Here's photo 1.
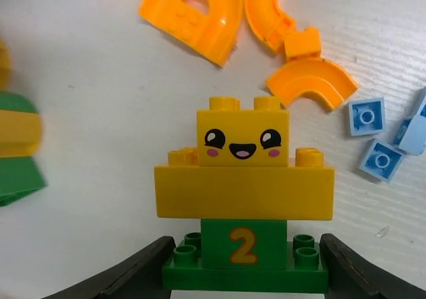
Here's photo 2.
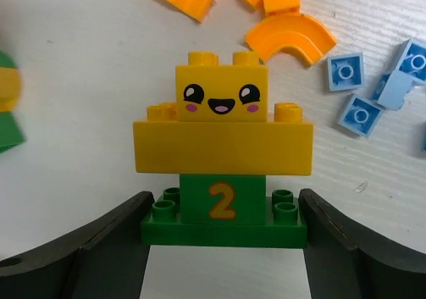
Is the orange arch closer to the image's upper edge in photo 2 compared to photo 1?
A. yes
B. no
A. yes
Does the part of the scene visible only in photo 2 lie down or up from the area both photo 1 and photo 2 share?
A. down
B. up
A. down
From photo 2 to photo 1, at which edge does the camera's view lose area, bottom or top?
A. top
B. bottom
B. bottom
